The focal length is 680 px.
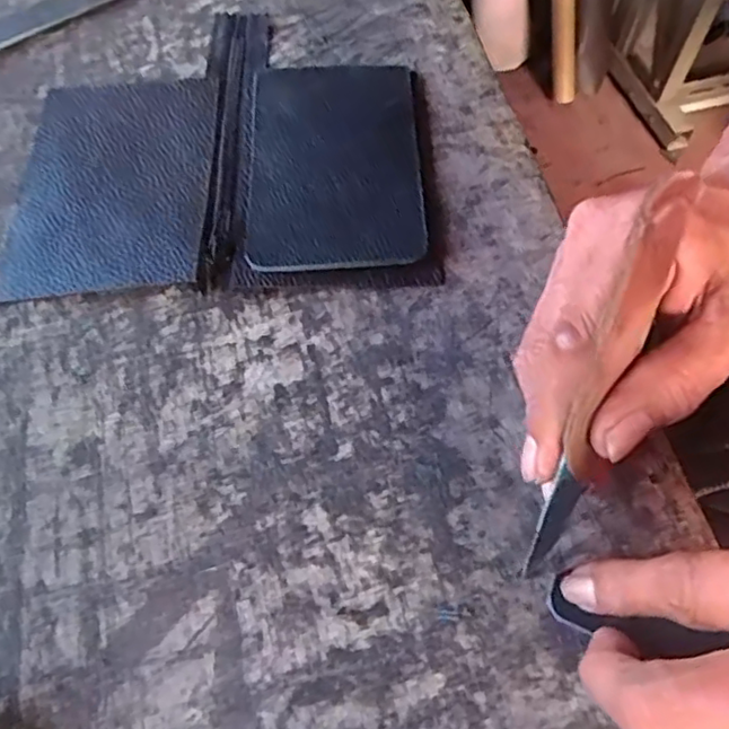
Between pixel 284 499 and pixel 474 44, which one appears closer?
pixel 284 499

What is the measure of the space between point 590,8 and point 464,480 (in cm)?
155.3

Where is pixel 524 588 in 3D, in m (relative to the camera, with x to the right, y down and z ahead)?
(0.055, 0.077, 0.234)

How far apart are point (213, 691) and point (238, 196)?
0.203 m

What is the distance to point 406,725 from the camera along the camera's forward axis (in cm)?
21.5

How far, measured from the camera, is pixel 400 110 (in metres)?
0.337

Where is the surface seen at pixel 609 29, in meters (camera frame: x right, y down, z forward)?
(0.543, -0.741, 1.492)

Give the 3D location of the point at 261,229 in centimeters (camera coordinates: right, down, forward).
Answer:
(-4.6, -6.0, 30.4)

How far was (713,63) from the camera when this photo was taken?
5.301ft

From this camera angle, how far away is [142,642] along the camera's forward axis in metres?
0.231

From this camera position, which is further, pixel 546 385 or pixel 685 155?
pixel 685 155

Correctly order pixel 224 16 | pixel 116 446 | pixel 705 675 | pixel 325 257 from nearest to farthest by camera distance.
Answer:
pixel 705 675 → pixel 116 446 → pixel 325 257 → pixel 224 16

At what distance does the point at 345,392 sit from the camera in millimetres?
273

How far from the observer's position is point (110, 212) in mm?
320

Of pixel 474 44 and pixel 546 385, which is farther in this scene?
pixel 474 44

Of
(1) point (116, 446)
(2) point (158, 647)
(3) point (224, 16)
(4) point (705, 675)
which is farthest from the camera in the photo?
(3) point (224, 16)

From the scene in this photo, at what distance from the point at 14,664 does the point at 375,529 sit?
0.414ft

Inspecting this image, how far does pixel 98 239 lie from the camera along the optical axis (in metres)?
0.309

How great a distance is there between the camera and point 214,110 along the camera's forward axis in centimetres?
34.6

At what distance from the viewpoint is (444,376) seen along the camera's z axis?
274 mm

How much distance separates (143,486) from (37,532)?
0.039 metres

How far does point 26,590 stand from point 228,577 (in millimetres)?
70

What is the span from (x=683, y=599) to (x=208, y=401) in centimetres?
18.0
